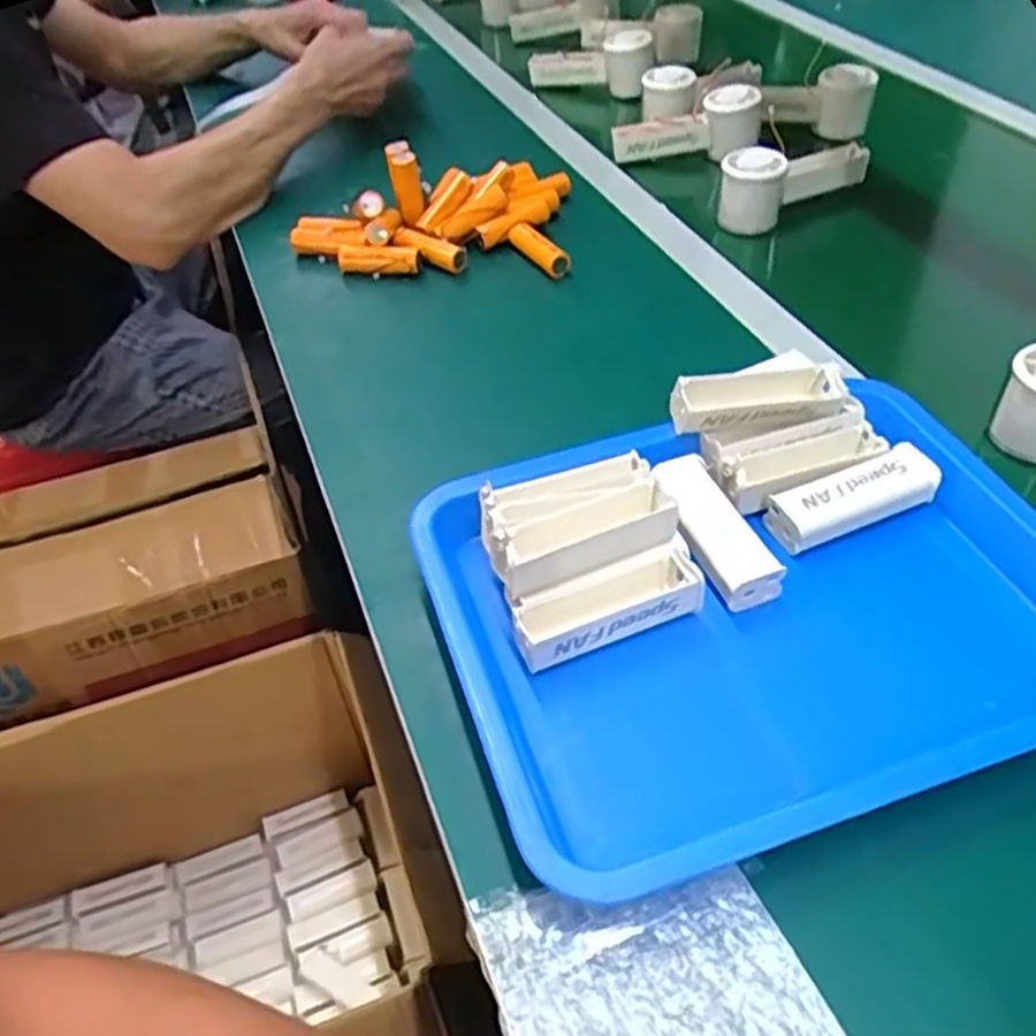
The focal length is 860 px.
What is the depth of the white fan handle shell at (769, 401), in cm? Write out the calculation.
Edges: (669, 403), (846, 387)
Actual size ≈ 11.1 cm
Size in pixels = √((846 - 669)² + (403 - 387)²) = 178 px
Distance from the camera = focal length × actual size / size in pixels = 860 × 11.1 / 178 = 53.6 cm
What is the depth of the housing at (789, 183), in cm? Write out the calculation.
Edges: (721, 183), (865, 176)
Actual size ≈ 13.6 cm
Size in pixels = √((865 - 721)² + (183 - 176)²) = 144 px
Distance from the camera = focal length × actual size / size in pixels = 860 × 13.6 / 144 = 81.2 cm
